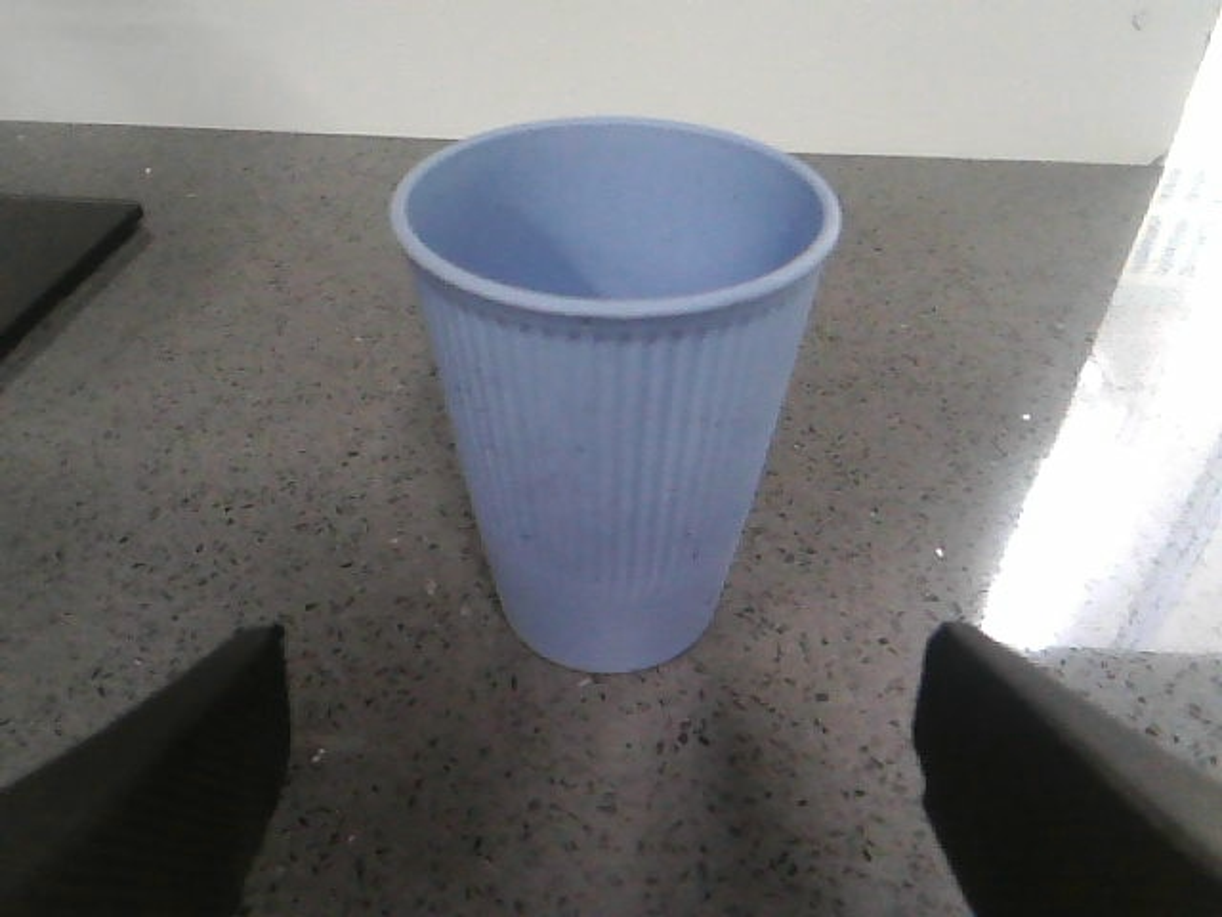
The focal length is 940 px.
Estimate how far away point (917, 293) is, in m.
0.369
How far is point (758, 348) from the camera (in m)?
0.160
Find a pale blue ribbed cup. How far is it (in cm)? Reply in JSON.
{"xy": [617, 268], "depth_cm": 22.3}
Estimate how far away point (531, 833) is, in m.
0.190
